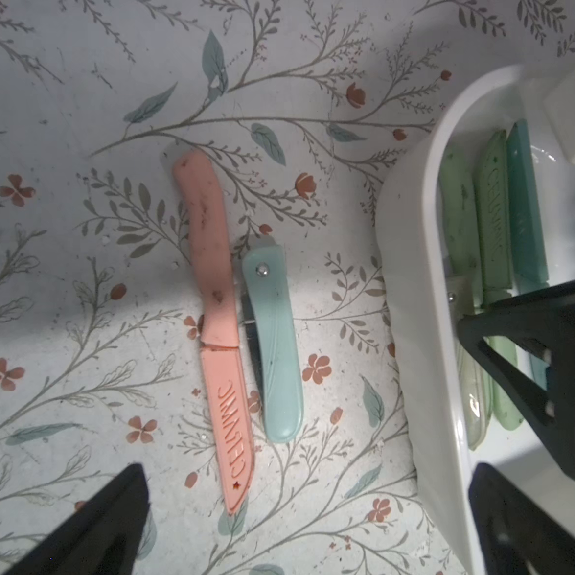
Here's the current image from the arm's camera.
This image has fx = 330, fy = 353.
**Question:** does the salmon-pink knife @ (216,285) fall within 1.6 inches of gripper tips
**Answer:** no

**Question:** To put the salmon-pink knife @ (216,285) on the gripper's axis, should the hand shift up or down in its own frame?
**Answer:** up

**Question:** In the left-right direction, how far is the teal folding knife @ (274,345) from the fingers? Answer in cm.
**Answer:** 1.6 centimeters left

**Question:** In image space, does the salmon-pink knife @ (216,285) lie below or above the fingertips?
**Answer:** above

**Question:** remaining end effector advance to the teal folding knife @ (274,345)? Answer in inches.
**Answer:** about 2.9 inches

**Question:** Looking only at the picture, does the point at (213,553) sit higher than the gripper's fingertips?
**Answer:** no

